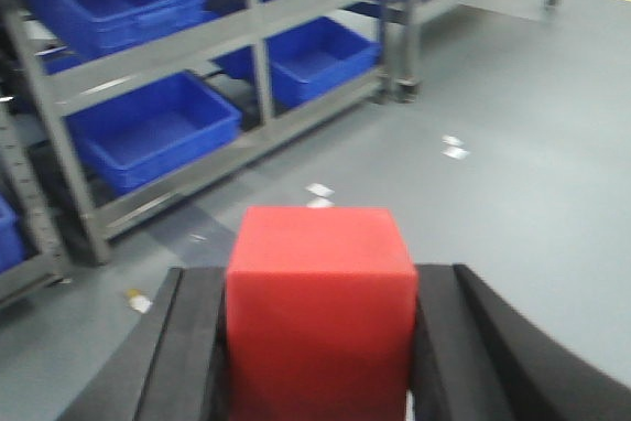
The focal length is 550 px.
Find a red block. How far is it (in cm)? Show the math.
Pixel: (323, 279)
Opposite edges: (227, 319), (413, 319)
Apparent span = 413 − 227 = 186 px
Physical span ≈ 3.3 cm
Distance = focal length × physical span ÷ apparent span = 550 × 3.3 ÷ 186 = 9.8 cm
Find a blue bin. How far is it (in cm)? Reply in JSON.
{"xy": [147, 132], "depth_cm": 191.9}
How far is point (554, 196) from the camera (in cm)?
176.6
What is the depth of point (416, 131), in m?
2.125
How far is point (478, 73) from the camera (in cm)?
249.3
